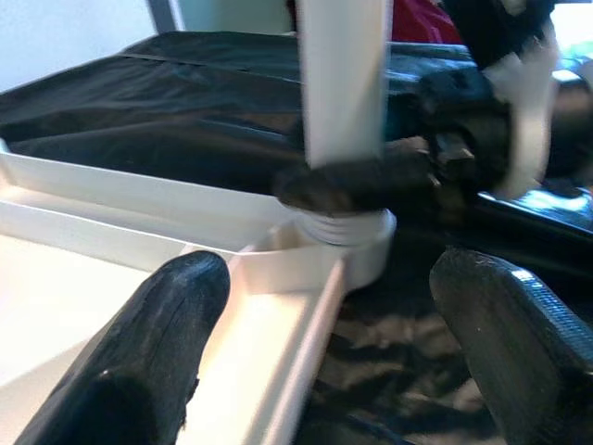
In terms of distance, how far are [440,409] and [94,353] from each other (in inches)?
5.40

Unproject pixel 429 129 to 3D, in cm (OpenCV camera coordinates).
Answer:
(4.9, -3.6, 14.2)

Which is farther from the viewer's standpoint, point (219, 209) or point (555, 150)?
point (219, 209)

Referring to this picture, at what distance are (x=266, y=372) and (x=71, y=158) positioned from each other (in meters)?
0.23

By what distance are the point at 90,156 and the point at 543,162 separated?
29.0 centimetres

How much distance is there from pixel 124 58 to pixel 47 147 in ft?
1.02

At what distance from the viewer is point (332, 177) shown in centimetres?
15.2

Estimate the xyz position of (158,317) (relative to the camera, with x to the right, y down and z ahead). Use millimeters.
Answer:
(-25, 17, 67)

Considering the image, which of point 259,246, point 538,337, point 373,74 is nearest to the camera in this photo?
point 538,337

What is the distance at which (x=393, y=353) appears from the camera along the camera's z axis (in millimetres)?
171

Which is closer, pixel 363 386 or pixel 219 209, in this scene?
pixel 363 386

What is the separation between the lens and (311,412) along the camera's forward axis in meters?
0.15

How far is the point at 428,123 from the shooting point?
14.1 centimetres

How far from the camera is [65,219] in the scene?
0.22 meters

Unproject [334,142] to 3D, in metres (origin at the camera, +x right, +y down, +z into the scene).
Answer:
(0.014, -0.034, 0.154)

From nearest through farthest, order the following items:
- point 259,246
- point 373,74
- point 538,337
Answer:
point 538,337
point 373,74
point 259,246

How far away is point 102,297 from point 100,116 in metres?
0.23

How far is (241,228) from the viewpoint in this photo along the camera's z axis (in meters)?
0.23

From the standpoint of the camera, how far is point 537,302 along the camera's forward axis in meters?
0.07

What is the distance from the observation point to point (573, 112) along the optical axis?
142 millimetres

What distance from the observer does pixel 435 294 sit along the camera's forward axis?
0.342 feet

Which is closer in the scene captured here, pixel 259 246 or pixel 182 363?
pixel 182 363

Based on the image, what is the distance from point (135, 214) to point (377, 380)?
19.3 centimetres
